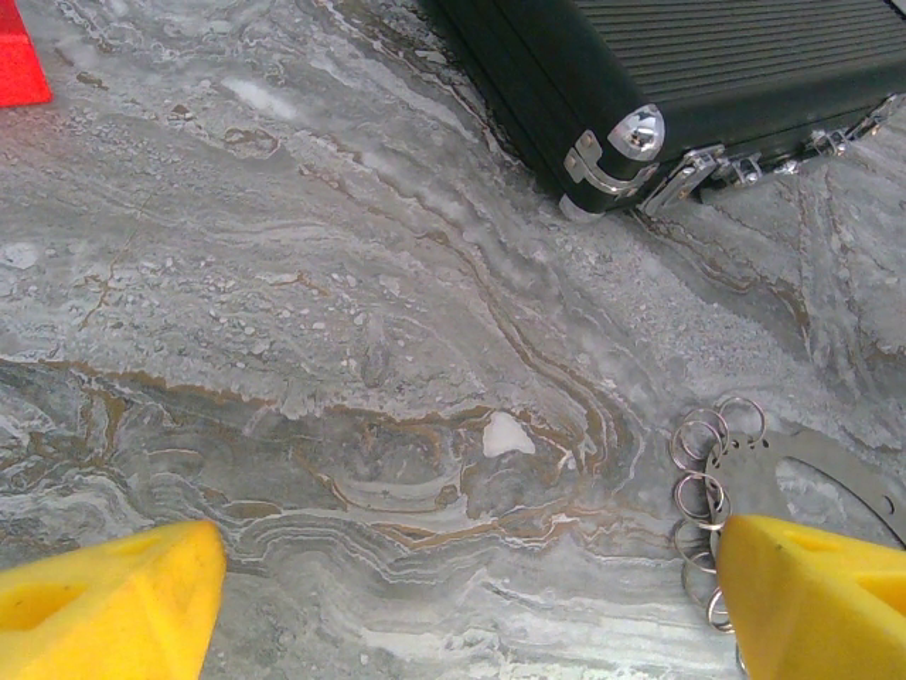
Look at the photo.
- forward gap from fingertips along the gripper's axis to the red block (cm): 14.6
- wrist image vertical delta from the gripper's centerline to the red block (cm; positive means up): 7.0
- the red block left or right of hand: left
